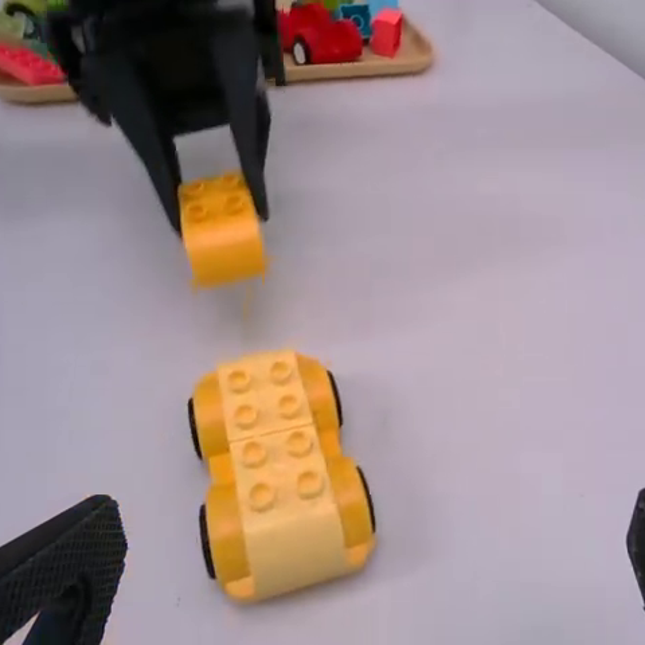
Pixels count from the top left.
With the camera unmoved, the horizontal direction the paler yellow block at (222, 231) must move in to be centred is right.
The depth of the paler yellow block at (222, 231) relative to the car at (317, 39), from the camera's perspective: closer.
Considering only the image's vertical axis, the way the car lies from the paler yellow block at (222, 231) is up.
